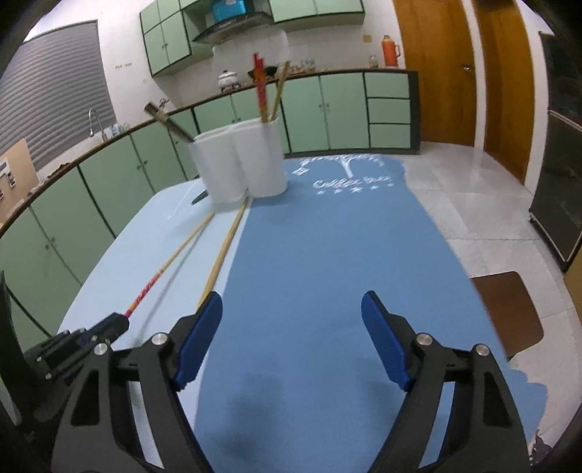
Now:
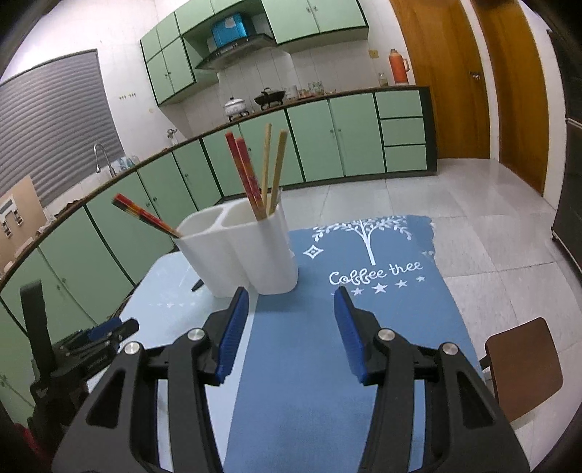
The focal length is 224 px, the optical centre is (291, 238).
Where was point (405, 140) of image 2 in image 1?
[391, 119]
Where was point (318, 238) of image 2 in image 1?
[305, 164]
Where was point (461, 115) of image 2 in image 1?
[448, 103]
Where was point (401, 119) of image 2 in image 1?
[387, 99]
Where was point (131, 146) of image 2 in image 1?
[123, 114]
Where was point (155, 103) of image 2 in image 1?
[149, 74]
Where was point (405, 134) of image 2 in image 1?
[390, 113]
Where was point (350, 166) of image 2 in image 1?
[335, 139]
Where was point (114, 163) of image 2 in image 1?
[106, 130]
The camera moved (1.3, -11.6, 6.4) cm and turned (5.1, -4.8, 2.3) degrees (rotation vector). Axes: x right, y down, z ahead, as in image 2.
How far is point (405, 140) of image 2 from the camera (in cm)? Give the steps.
In image 1: (391, 119)
Lens distortion: too large to triangulate
Depth by eye: about 151.2 cm
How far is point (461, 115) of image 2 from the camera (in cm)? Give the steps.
In image 1: (448, 103)
Lens distortion: too large to triangulate
Depth by eye: about 156.3 cm
